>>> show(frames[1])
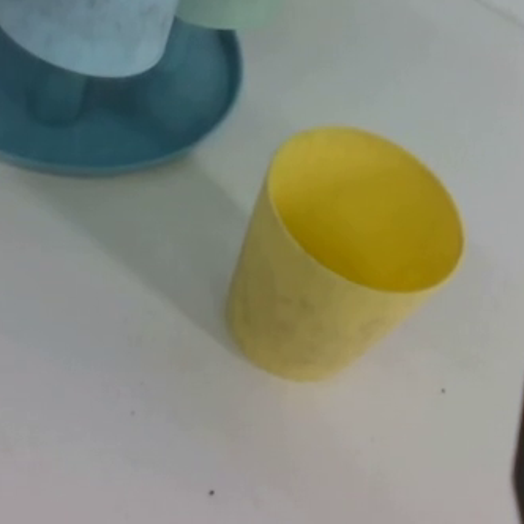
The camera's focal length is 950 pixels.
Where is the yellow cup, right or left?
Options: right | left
right
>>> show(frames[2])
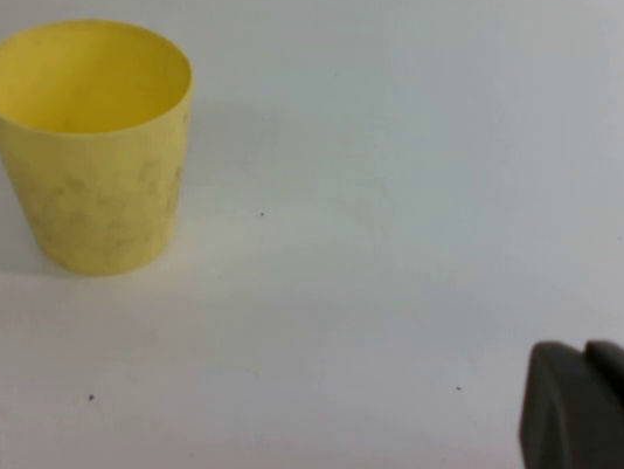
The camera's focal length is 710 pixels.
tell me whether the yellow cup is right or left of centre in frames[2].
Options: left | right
left
